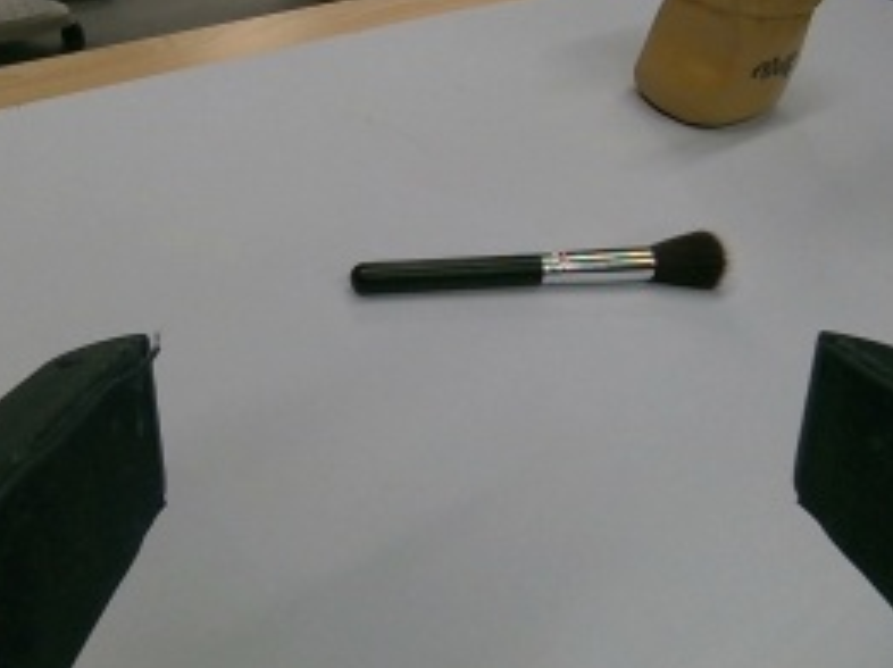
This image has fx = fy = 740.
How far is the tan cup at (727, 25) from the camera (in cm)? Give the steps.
Physical span ≈ 7.0 cm
Endpoints: (666, 0), (795, 53)
Span in pixels = √((795 − 666)² + (53 − 0)²) = 139 px
Distance = focal length × physical span / span in pixels = 740 × 7.0 / 139 = 37.3 cm
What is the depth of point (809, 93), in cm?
43.1
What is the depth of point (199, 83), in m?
0.402
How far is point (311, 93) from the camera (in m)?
0.400
